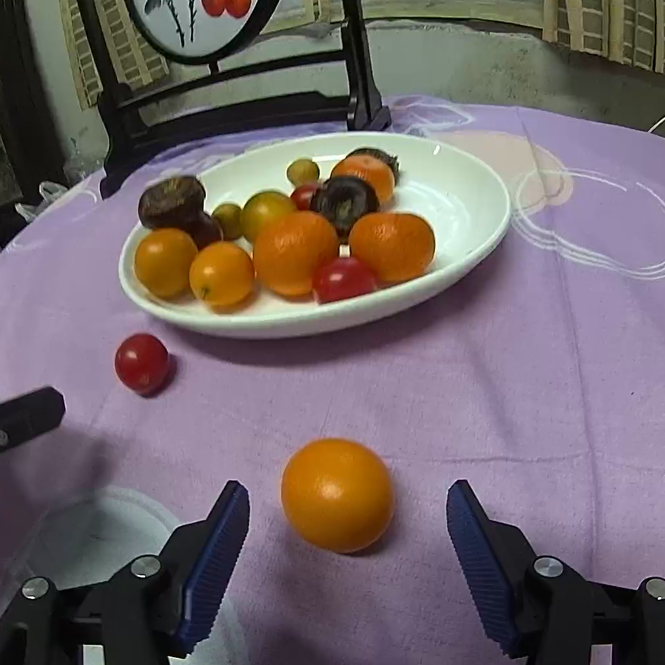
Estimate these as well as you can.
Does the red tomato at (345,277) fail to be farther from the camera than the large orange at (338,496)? no
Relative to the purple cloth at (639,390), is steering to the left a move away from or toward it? away from
